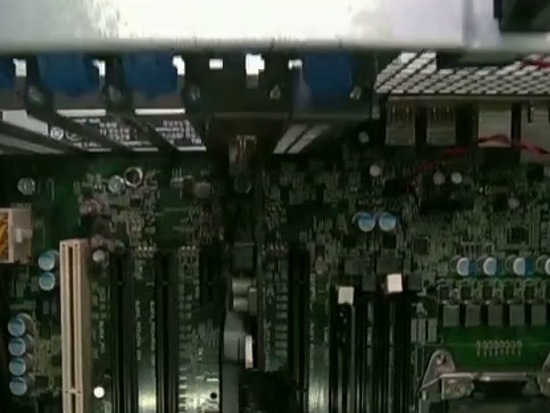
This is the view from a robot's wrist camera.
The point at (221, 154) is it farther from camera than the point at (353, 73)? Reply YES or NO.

YES

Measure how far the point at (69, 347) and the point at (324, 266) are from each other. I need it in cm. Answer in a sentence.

The distance from the point at (69, 347) to the point at (324, 266) is 12.1 cm.

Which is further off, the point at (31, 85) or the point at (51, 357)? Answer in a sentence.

Of the point at (31, 85) and the point at (51, 357), the more remote from the camera is the point at (51, 357).

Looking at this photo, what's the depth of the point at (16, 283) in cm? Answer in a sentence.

The distance between the lens and the point at (16, 283) is 23.4 cm.

